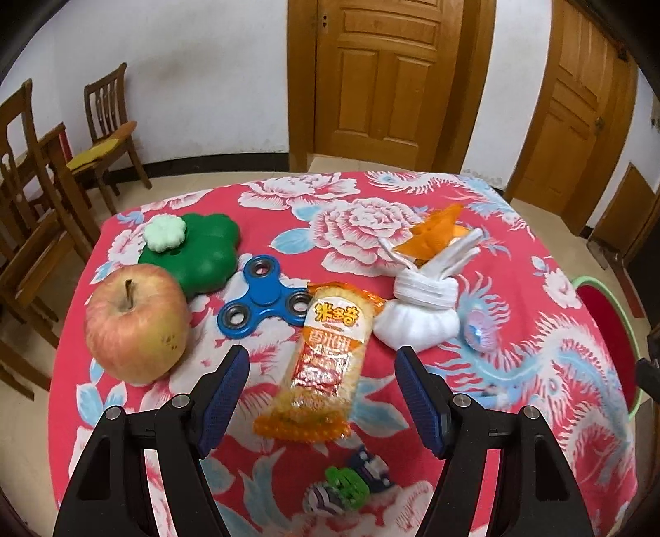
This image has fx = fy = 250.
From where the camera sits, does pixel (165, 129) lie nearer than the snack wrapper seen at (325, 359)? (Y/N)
N

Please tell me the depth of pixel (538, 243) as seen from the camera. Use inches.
9.5

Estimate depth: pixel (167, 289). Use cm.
12.3

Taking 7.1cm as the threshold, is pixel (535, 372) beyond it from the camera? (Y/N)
Y

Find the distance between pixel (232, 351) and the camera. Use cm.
10.6

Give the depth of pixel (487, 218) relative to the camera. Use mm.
264

